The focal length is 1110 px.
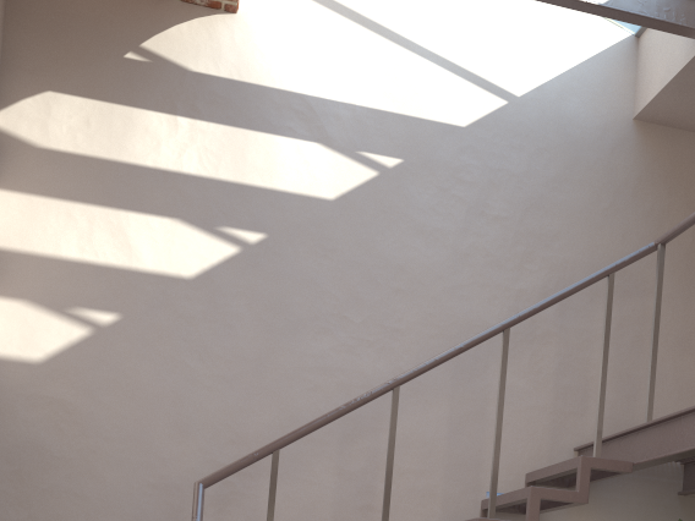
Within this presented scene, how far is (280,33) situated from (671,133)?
237 centimetres

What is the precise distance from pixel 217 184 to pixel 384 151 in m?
0.96

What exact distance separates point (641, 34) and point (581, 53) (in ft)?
1.29

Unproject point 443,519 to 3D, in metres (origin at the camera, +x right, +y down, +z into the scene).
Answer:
(0.52, 1.42, 6.19)

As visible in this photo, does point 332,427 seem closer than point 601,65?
Yes

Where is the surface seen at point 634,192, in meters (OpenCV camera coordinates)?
(1.73, -0.42, 6.93)

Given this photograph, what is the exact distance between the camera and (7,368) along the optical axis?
19.9ft

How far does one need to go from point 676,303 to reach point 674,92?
1.18 meters

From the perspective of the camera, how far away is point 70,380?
6.10 meters

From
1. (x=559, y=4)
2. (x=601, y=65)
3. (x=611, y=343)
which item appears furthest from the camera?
(x=601, y=65)

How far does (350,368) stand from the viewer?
20.8 feet

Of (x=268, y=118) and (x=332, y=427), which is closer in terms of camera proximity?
(x=332, y=427)

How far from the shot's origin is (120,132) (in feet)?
21.4

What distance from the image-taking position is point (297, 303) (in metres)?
6.40

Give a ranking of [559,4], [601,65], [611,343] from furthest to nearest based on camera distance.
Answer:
[601,65] → [611,343] → [559,4]

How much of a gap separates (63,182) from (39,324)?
0.76 meters

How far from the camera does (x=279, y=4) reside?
6.86 meters

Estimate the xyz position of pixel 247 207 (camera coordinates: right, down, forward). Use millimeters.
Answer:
(-533, -262, 6508)

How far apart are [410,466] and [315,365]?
0.77 metres

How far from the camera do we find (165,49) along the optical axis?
668 cm

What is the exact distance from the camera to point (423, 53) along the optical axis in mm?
6931

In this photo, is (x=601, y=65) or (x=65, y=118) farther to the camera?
(x=601, y=65)

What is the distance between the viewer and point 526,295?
21.8 ft
